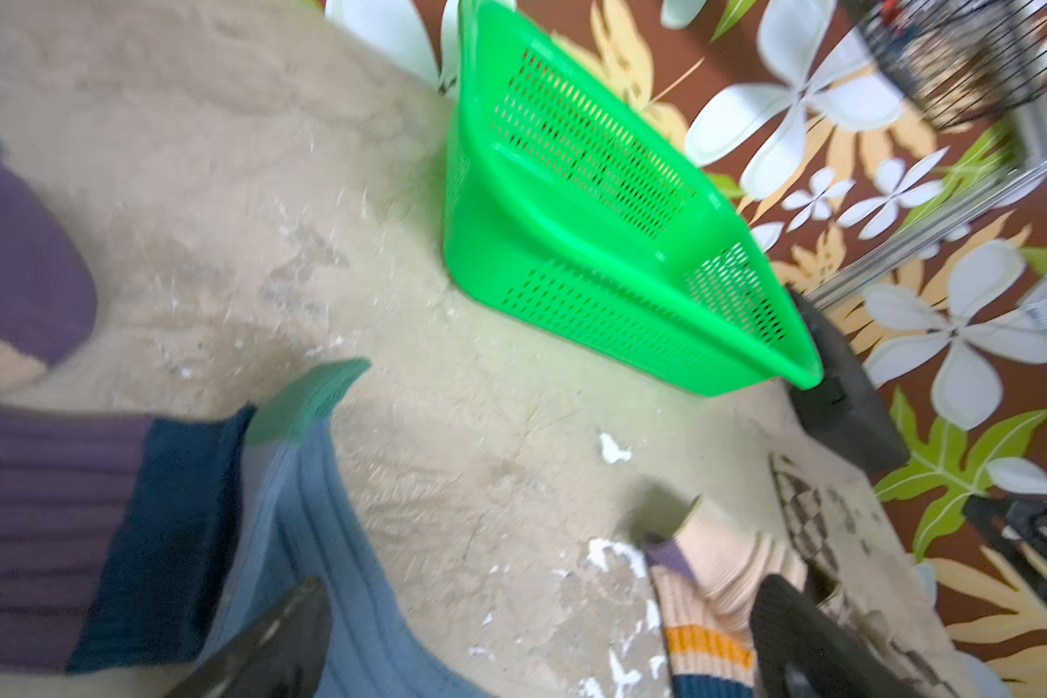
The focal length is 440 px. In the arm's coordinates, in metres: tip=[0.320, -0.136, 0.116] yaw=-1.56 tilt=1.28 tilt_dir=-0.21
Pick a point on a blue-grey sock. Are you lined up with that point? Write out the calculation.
Blue-grey sock: at (333, 511)
Going straight down, the gripper lands at: (372, 674)
Error right in the picture ≈ -0.029 m
Error up in the picture ≈ 0.047 m
Picture right, in the arm's axes = (cos(yaw), sin(yaw)) = (cos(-1.56), sin(-1.56)) = (0.011, -1.000)
Picture up, in the arm's axes = (-sin(yaw), cos(yaw)) = (1.000, 0.011)
Move = error right × picture right + error up × picture up = -0.029 × (0.011, -1.000) + 0.047 × (1.000, 0.011) = (0.047, 0.030) m
Target = tip + move = (0.320, -0.136) + (0.047, 0.030) = (0.367, -0.106) m
Length of the move = √(0.047² + 0.030²) = 0.056 m
Lined up (within 0.02 m)? 0.056 ≥ 0.02, so no
